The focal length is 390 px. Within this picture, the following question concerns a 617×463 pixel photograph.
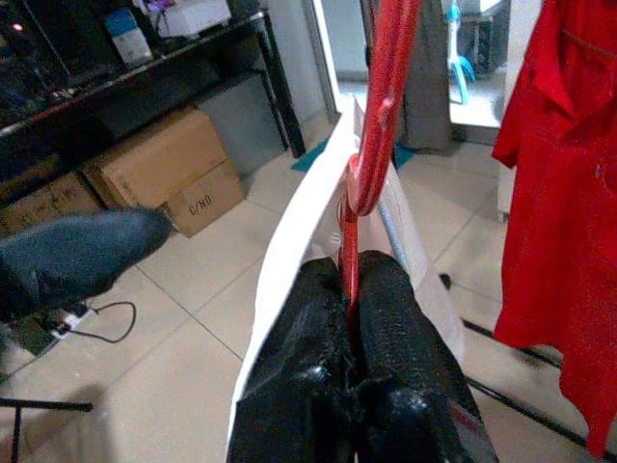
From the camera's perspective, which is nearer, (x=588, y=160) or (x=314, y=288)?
(x=314, y=288)

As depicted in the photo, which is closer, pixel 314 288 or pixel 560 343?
pixel 314 288

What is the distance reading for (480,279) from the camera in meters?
1.052

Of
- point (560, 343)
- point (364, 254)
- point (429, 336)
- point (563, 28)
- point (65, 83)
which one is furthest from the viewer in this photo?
point (65, 83)

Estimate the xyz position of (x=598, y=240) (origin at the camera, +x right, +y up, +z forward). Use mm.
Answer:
(355, -18, 477)

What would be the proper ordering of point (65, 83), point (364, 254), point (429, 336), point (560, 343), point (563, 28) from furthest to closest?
point (65, 83), point (560, 343), point (563, 28), point (364, 254), point (429, 336)

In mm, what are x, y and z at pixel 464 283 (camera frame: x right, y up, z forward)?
(421, -154, 1057)

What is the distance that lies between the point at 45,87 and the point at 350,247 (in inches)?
60.93

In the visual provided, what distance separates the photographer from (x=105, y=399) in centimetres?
107.8

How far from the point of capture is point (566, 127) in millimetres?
472

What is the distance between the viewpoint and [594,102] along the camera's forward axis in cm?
42.1

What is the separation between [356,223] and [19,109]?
1481mm

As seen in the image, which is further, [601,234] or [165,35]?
[165,35]

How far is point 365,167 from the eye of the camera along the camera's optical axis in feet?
0.219

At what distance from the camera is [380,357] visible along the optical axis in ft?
0.200

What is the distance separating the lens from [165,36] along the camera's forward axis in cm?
142.4

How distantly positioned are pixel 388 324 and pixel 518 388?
37.32 inches

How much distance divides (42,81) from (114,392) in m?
1.018

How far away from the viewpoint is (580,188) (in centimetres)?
49.8

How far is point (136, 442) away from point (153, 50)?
4.008 feet

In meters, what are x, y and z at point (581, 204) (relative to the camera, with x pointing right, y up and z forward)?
(0.357, 0.028, 0.508)

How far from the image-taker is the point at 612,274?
0.471 m

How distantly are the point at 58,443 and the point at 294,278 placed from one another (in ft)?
4.177
